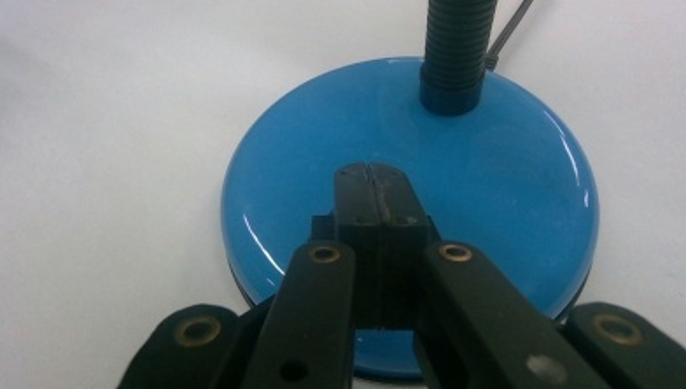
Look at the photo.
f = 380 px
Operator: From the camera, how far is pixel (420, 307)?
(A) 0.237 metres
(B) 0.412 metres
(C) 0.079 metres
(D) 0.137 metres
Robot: C
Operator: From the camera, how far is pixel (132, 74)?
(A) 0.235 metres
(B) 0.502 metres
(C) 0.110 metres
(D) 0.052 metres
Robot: A
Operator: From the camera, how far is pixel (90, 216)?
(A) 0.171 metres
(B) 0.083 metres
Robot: A
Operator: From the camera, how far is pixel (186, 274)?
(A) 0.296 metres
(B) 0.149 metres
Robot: B
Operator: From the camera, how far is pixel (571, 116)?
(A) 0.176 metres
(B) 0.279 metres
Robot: A
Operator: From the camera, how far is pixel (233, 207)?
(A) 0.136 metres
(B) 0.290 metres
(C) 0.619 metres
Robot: A
